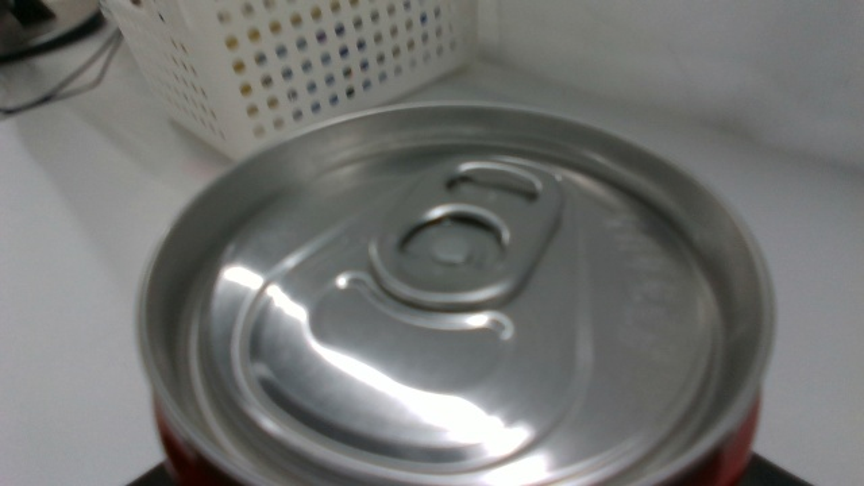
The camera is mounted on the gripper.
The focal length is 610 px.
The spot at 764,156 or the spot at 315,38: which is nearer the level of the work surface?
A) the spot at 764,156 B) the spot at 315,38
A
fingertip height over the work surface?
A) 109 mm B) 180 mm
A
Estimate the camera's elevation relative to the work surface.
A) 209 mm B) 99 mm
A
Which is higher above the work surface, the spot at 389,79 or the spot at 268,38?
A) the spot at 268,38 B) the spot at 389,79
A
